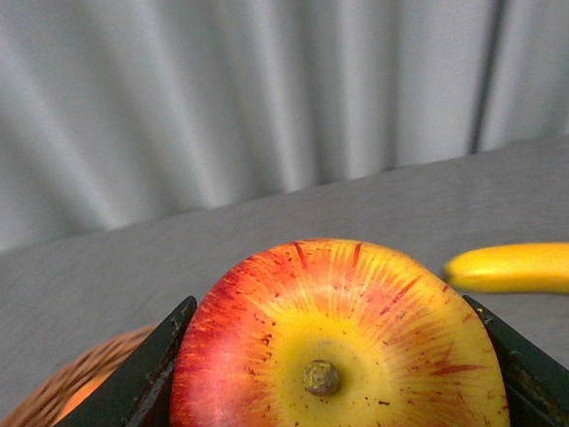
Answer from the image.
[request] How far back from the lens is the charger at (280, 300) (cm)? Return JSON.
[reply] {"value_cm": null}
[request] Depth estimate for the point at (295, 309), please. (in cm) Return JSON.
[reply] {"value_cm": 7.3}
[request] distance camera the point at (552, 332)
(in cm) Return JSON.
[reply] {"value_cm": 30.0}
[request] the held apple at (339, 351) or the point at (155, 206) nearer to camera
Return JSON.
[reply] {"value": "held apple at (339, 351)"}
